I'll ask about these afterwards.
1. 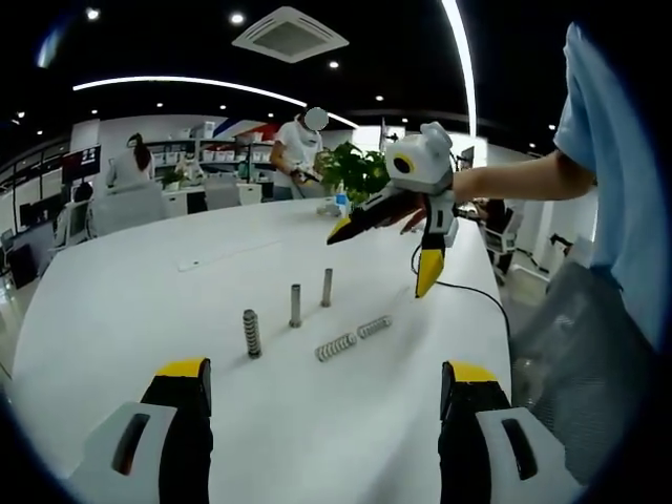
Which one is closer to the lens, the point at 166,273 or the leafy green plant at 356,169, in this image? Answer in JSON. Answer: {"estimate": "point at 166,273"}
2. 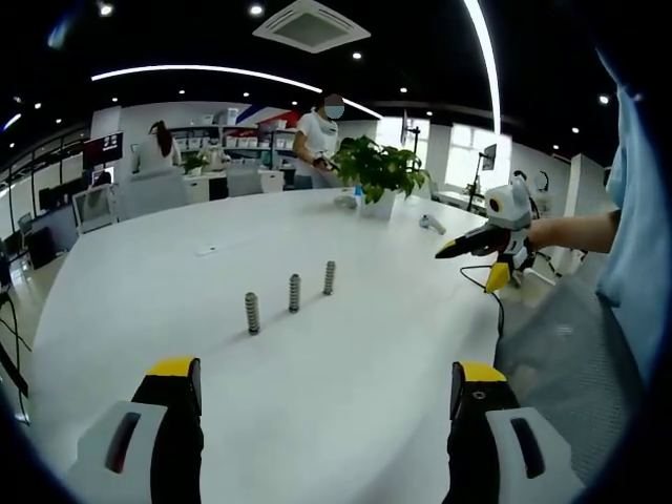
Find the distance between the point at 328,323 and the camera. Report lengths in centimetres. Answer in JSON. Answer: {"estimate_cm": 30.3}
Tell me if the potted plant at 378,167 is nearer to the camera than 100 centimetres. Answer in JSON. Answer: {"estimate": true}
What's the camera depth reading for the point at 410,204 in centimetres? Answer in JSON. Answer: {"estimate_cm": 135.5}
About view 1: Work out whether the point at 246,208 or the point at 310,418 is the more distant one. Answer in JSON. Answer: {"estimate": "point at 246,208"}
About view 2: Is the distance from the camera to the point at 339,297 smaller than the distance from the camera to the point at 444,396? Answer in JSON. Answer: {"estimate": false}
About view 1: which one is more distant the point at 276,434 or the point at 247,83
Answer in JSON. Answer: {"estimate": "point at 247,83"}
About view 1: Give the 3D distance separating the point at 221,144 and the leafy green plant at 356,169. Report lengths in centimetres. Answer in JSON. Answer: {"estimate_cm": 551.9}
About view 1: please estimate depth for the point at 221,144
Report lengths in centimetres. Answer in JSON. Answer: {"estimate_cm": 463.5}
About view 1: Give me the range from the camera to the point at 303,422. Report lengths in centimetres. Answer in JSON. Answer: {"estimate_cm": 15.2}
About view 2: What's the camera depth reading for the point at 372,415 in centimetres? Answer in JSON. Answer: {"estimate_cm": 17.8}
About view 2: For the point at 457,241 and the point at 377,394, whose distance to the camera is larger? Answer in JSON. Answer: {"estimate": "point at 457,241"}
